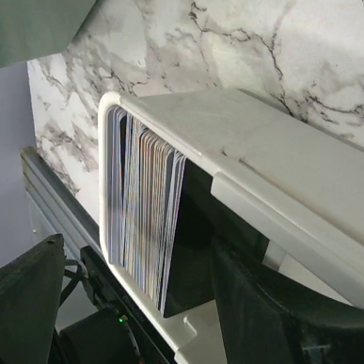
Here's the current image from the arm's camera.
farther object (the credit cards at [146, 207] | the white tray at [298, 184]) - the credit cards
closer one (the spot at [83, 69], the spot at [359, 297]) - the spot at [359, 297]
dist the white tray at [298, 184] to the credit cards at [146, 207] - 64 millimeters
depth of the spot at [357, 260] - 79 millimeters
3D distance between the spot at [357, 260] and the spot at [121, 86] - 200 millimeters
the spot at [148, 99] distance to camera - 138 millimeters
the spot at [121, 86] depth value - 246 millimeters
